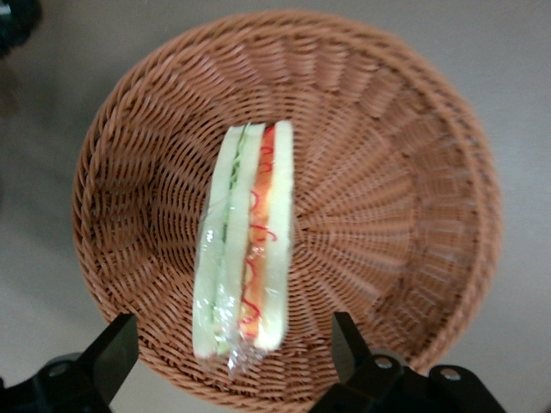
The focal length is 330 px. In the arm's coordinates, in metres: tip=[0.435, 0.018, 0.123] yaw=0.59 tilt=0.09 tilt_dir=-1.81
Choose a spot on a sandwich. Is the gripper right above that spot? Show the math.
Sandwich: pixel (244, 241)
Where the gripper would land: (255, 308)
Gap right in the image ≈ -0.008 m
Gap up in the image ≈ 0.028 m
Image right, in the arm's axes = (cos(yaw), sin(yaw)) = (cos(0.59), sin(0.59)) = (0.831, 0.556)
Image up, in the arm's axes = (-sin(yaw), cos(yaw)) = (-0.556, 0.831)
Move = gap right · image right + gap up · image up = -0.008 · (0.831, 0.556) + 0.028 · (-0.556, 0.831) = (-0.022, 0.019) m
Target = tip + move = (0.435, 0.018) + (-0.022, 0.019) = (0.413, 0.037) m
Length of the move = √((-0.022)² + 0.019²) = 0.029 m
Lined up (within 0.02 m)? 0.029 ≥ 0.02, so no
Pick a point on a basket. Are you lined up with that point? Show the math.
Basket: pixel (393, 172)
Where the gripper would land: (255, 308)
Gap right in the image ≈ 0.093 m
Gap up in the image ≈ 0.058 m
Image right, in the arm's axes = (cos(yaw), sin(yaw)) = (cos(0.59), sin(0.59)) = (0.831, 0.556)
Image up, in the arm's axes = (-sin(yaw), cos(yaw)) = (-0.556, 0.831)
Move = gap right · image right + gap up · image up = 0.093 · (0.831, 0.556) + 0.058 · (-0.556, 0.831) = (0.045, 0.100) m
Target = tip + move = (0.435, 0.018) + (0.045, 0.100) = (0.480, 0.118) m
Length of the move = √(0.045² + 0.100²) = 0.110 m
Lined up (within 0.02 m)? 0.110 ≥ 0.02, so no
